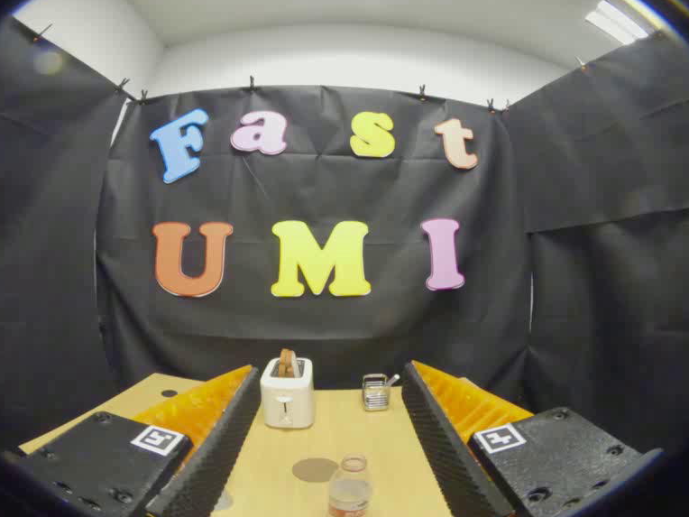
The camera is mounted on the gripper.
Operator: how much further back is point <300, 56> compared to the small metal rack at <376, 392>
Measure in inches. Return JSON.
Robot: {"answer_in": 18.7}
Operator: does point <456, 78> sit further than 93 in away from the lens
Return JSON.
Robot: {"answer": false}
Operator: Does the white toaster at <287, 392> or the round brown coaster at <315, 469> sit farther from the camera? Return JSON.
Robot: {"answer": "white toaster"}
